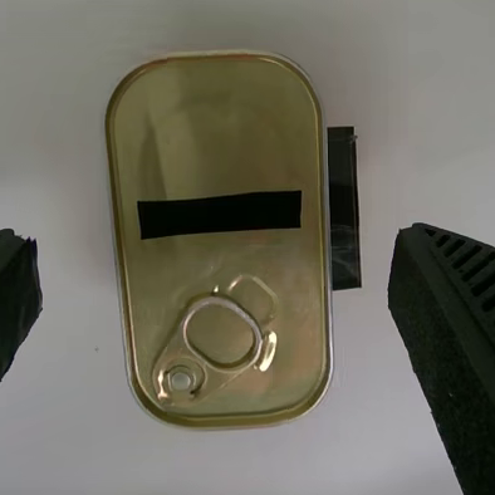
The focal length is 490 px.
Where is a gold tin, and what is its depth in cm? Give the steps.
Pixel: (226, 309)
Edges: (116, 245), (326, 234)
Size in the image = √((326 - 116)² + (245 - 234)²) = 210 px
Real size ≈ 5.3 cm
Distance = focal length · real size / size in the image = 490 · 5.3 / 210 = 12.4 cm
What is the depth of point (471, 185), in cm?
17.6
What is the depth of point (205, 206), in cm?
12.2
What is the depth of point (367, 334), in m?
0.183
